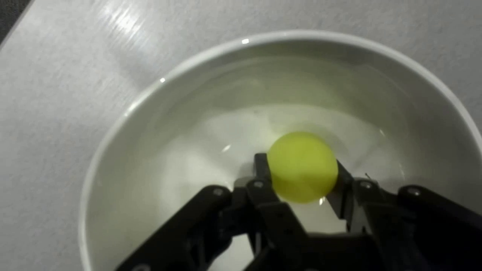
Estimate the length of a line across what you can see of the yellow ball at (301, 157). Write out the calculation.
True size ≈ 4.0 cm
Edge pixels: (295, 131), (311, 201)
Size in pixels = √((311 − 295)² + (201 − 131)²) = 72 px
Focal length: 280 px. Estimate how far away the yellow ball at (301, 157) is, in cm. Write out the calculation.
Distance = focal length × true size / size in pixels = 280 × 4.0 / 72 = 15.6 cm
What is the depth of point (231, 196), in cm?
12.5
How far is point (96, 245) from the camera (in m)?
0.121
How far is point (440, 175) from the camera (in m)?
0.130
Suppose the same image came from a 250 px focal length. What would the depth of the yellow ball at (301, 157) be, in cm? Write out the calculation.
Distance = focal length × true size / size in pixels = 250 × 4.0 / 72 = 13.9 cm
